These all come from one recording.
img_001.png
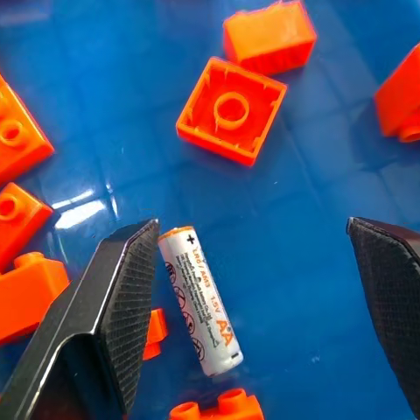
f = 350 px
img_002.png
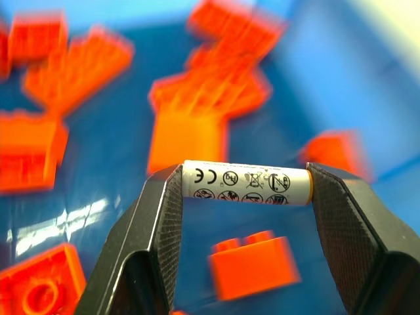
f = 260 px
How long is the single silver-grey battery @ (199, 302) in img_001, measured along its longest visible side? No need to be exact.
2 inches
